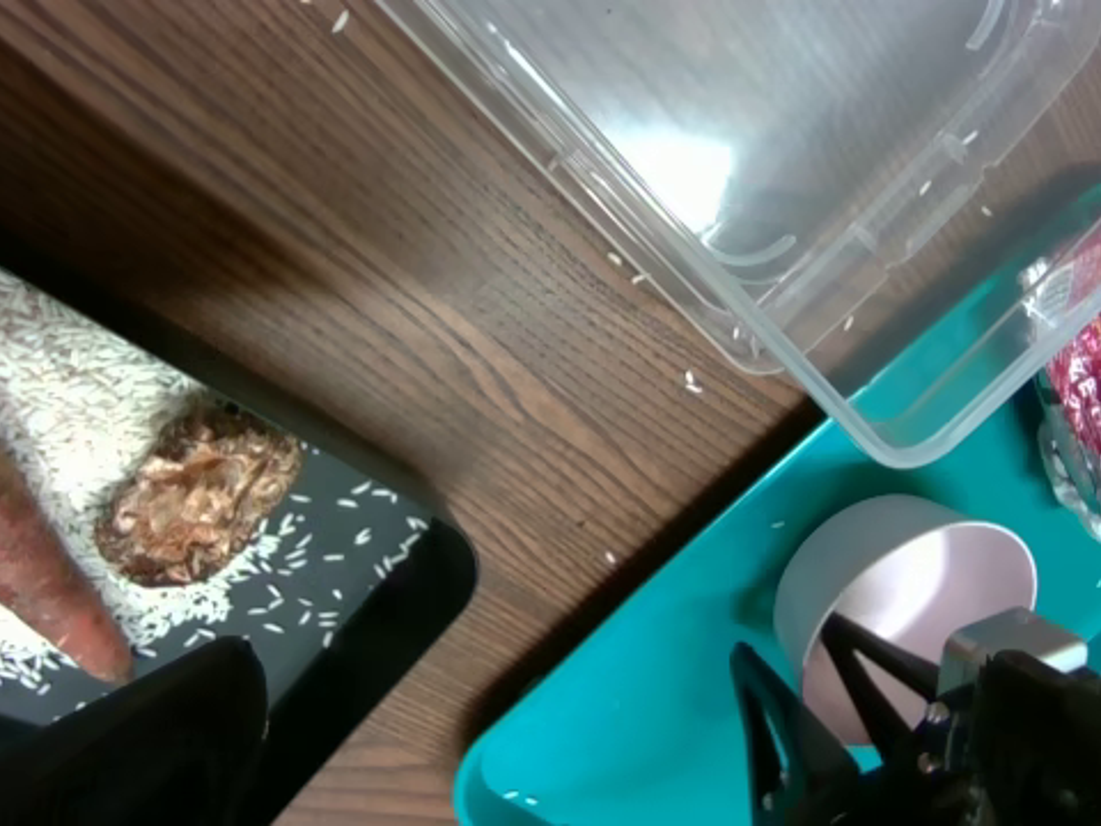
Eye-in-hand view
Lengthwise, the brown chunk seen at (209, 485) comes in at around 63 mm.
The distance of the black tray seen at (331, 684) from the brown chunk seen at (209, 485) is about 98 mm.
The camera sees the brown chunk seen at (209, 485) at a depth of 218 mm.
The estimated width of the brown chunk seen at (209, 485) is 36 mm.
